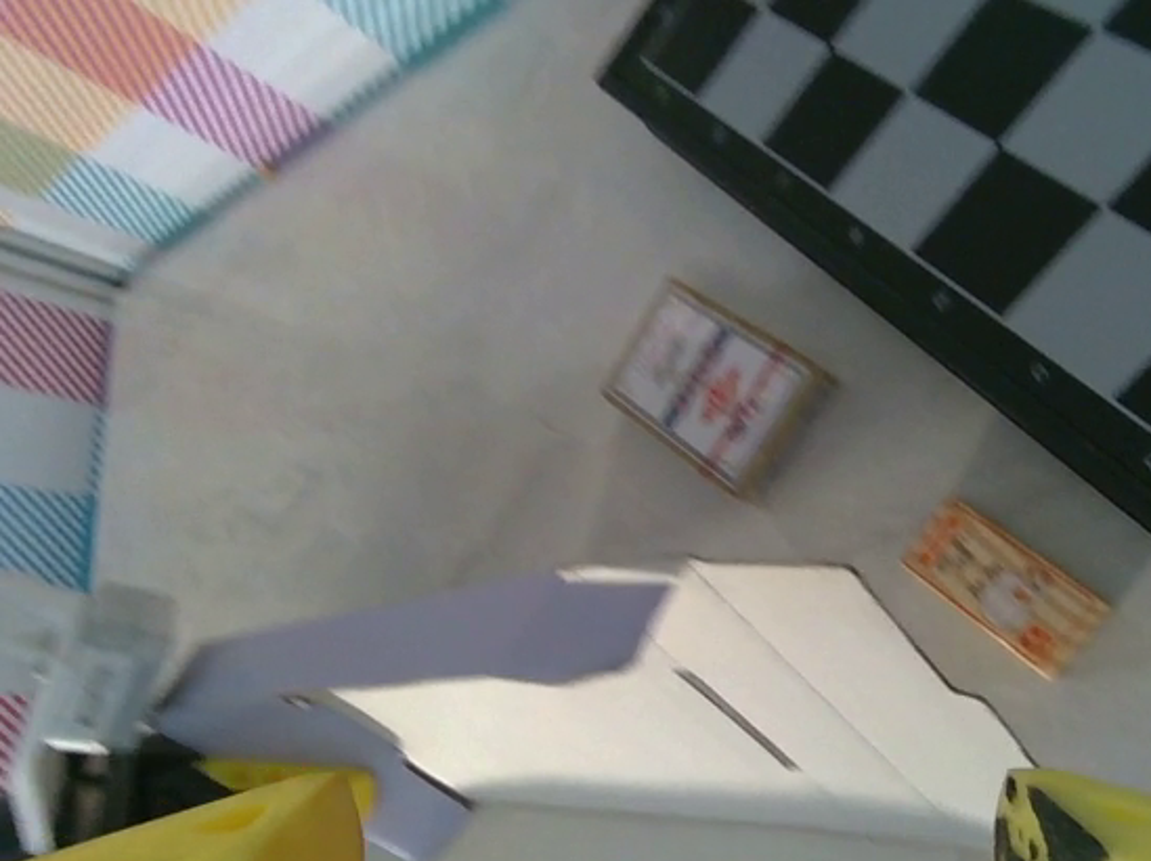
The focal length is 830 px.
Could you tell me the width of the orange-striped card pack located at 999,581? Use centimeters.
3 centimeters
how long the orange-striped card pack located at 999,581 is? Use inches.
Looks like 2 inches.
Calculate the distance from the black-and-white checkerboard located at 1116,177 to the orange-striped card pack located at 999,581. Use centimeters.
That's roughly 12 centimeters.
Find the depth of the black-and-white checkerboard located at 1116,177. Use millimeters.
231 millimeters or so.
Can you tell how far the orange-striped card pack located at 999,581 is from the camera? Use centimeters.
It's 26 centimeters away.
